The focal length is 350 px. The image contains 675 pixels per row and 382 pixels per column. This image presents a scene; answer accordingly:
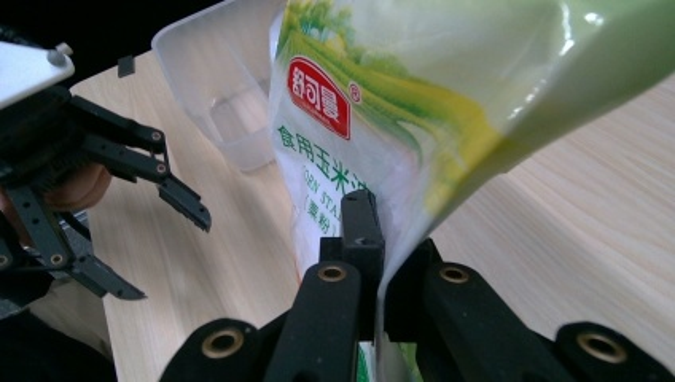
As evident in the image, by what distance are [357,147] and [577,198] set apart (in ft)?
0.78

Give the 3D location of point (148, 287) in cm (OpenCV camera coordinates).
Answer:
(-15.4, 7.9, 28.3)

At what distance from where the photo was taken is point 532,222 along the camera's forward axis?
0.865 ft

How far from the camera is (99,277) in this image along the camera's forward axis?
0.19 metres

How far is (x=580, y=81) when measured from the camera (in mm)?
55

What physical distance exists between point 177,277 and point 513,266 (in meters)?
0.26

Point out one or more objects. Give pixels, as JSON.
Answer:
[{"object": "pouch", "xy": [413, 120]}]

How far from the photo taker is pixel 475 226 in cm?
26.9

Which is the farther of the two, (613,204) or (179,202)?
(613,204)

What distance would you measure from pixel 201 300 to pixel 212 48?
0.828ft

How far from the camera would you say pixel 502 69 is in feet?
0.21

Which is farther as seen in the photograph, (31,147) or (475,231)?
(475,231)

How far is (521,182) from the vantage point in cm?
28.4

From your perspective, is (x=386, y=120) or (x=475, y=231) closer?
(x=386, y=120)

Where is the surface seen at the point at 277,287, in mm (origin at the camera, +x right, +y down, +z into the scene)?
(-46, 74, 266)

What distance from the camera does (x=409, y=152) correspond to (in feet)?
0.29

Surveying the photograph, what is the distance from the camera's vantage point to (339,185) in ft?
0.45

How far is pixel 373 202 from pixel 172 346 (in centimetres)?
23.0
